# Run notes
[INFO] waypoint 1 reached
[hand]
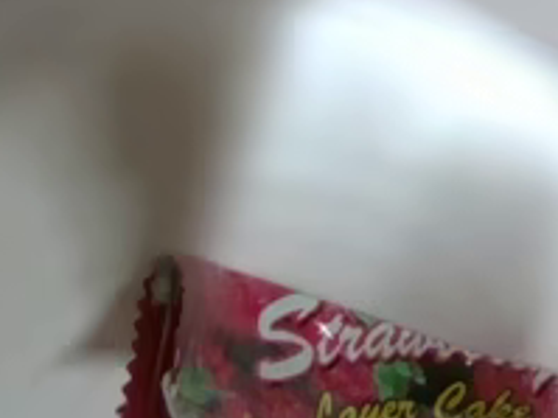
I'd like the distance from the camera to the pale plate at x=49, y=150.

0.132 m

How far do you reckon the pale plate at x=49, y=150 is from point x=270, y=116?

0.031 m

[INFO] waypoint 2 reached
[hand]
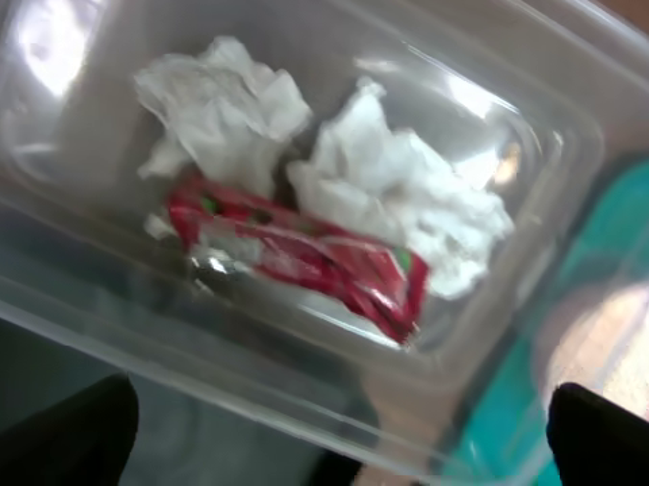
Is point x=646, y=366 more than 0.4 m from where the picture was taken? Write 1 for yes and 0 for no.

0

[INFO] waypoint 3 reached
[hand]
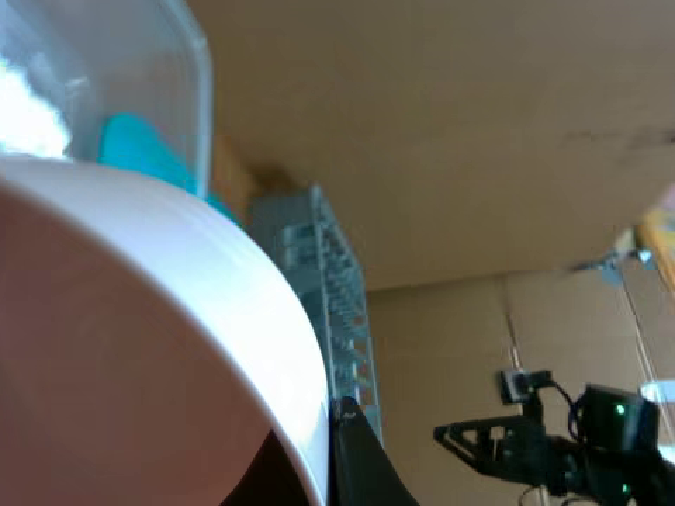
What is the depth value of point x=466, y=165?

0.756 m

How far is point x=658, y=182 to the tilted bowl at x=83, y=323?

0.993 m

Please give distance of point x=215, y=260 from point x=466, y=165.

0.727 m

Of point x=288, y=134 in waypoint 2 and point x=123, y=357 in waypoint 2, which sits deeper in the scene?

point x=123, y=357 in waypoint 2

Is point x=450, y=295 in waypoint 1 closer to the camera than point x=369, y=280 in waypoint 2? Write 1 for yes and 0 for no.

1

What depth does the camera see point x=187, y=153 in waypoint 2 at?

0.241 m

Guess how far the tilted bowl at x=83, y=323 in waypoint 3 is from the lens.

0.126 m

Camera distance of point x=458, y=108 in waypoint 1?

0.136 m

